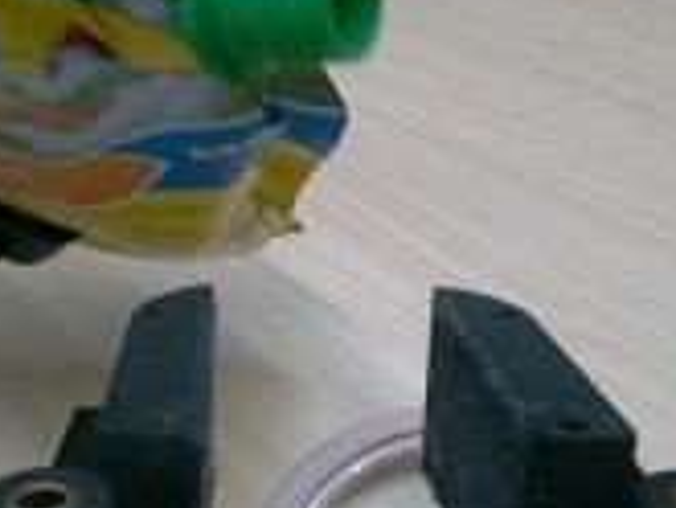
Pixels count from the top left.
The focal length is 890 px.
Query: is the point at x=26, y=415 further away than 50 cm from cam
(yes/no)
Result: No
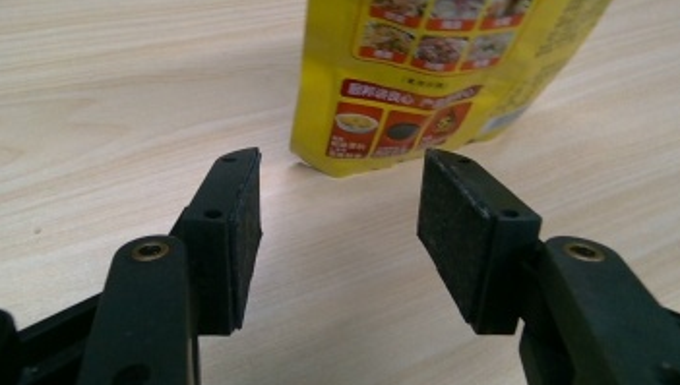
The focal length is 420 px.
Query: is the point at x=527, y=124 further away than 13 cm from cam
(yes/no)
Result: Yes
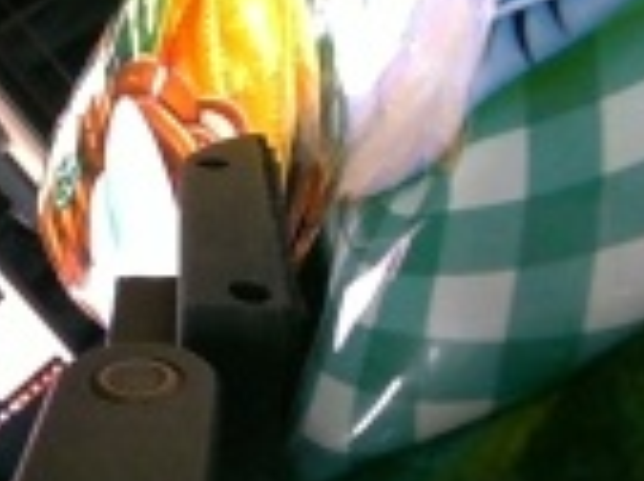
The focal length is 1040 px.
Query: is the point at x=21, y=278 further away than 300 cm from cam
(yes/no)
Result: No
